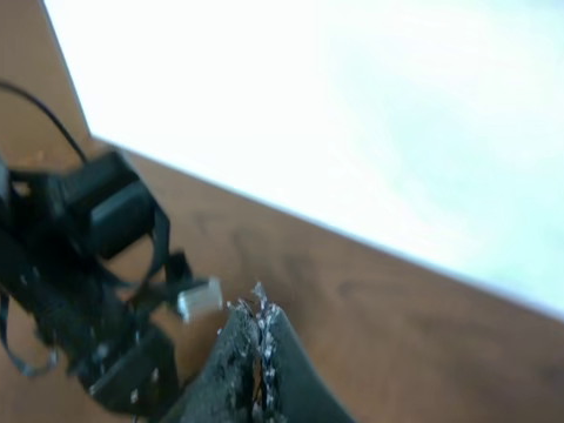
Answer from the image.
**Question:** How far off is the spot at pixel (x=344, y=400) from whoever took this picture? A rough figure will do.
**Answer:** Around 16 inches.

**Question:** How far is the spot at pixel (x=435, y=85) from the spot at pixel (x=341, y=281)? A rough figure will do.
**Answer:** Around 11 inches.

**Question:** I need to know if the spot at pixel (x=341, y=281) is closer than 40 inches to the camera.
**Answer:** Yes.

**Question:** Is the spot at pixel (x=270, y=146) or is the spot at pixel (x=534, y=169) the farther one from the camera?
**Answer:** The spot at pixel (x=270, y=146).

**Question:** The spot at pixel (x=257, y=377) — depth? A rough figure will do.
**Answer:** Around 3 inches.

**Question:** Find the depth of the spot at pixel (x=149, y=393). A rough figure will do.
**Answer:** Around 11 inches.

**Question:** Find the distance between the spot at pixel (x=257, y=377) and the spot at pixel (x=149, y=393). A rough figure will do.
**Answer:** Around 11 inches.

